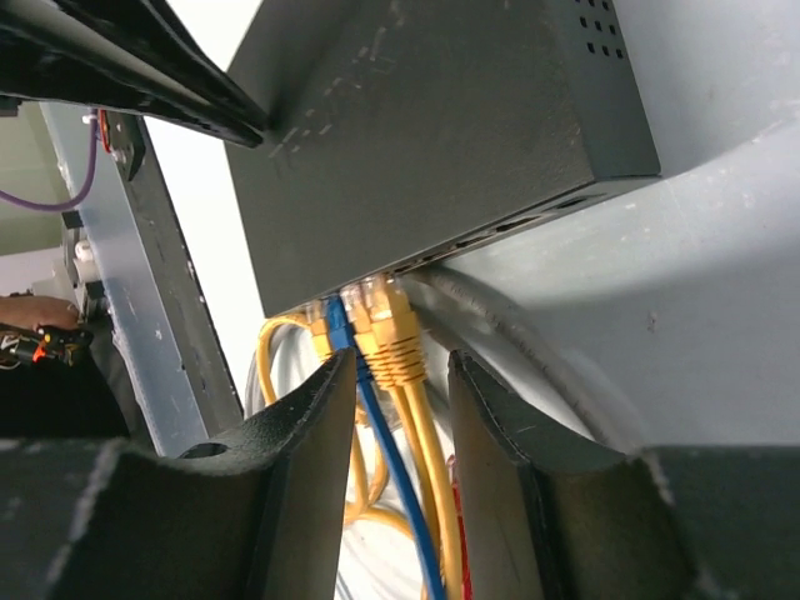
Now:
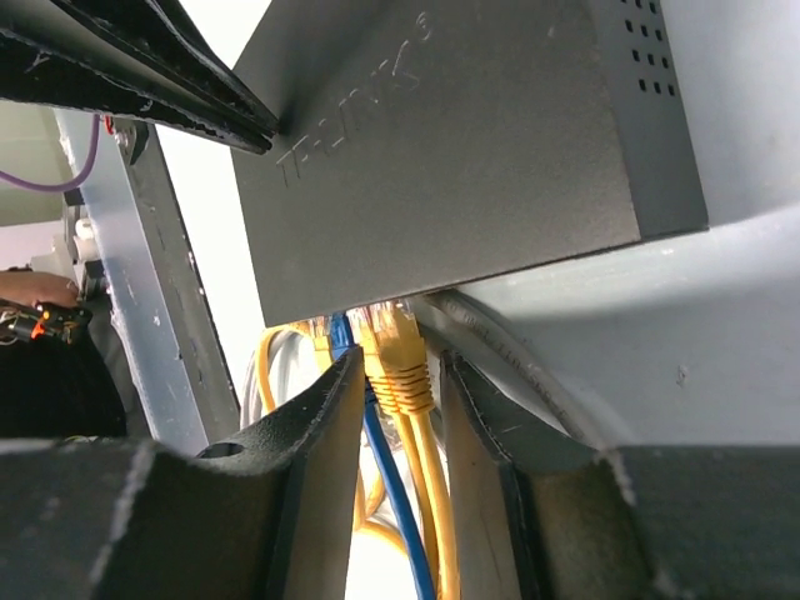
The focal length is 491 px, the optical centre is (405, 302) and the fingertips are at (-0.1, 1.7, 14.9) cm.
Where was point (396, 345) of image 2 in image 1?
[388, 318]
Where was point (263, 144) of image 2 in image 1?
[254, 138]
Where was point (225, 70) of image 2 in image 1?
[218, 71]
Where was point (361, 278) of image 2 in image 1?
[352, 255]
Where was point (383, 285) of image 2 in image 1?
[372, 259]
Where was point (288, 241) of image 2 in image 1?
[284, 231]
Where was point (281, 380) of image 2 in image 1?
[283, 376]
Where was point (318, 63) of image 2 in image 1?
[302, 58]
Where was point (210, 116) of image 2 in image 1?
[205, 111]
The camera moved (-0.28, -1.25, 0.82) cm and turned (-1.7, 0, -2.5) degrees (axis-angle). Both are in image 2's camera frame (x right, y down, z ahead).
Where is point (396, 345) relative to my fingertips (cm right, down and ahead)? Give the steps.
In image 1: (388, 318)
Lens distortion: small
Without the rotation = (388, 318) rotated by (1.7, 0, 2.5) degrees = (388, 303)
Shift in y = 303 - 345 = -42 px
Pixels from centre = 303 - 302 = 1 px
Depth = (focal length * move down - pixels from centre * move ahead) / shift = (491 * (-1.25) - 1 * 0.82) / (-42) = (-613.75 - 0.82) / (-42) = -614.57 / (-42) = 14.6 cm
Right of the camera = (x - centre x) * depth / focal length = (396 - 405) * 14.6 / 491 = -0.3 cm
Down from the camera = (y - centre y) * depth / focal length = (345 - 302) * 14.6 / 491 = 1.3 cm
Offset = (right, down, depth) - fingertips = (-0.3, 1.3, 14.6) - (-0.1, 1.7, 14.9) = (-0.2, -0.4, -0.3) cm
Would the fingertips close on that exact spot? yes
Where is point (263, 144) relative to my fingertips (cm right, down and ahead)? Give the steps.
In image 1: (254, 138)
Lens distortion: small
Without the rotation = (254, 138) rotated by (1.7, 0, 2.5) degrees = (260, 115)
Shift in y = 115 - 144 = -29 px
Pixels from centre = 115 - 302 = -187 px
Depth = (focal length * move down - pixels from centre * move ahead) / shift = (491 * (-1.25) - (-187) * 0.82) / (-29) = (-613.75 - (-153.34)) / (-29) = -460.41 / (-29) = 15.9 cm
Right of the camera = (x - centre x) * depth / focal length = (263 - 405) * 15.9 / 491 = -4.6 cm
Down from the camera = (y - centre y) * depth / focal length = (144 - 302) * 15.9 / 491 = -5.1 cm
Offset = (right, down, depth) - fingertips = (-4.6, -5.1, 15.9) - (-0.1, 1.7, 14.9) = (-4.5, -6.8, 1.0) cm
Would the fingertips close on that exact spot? no
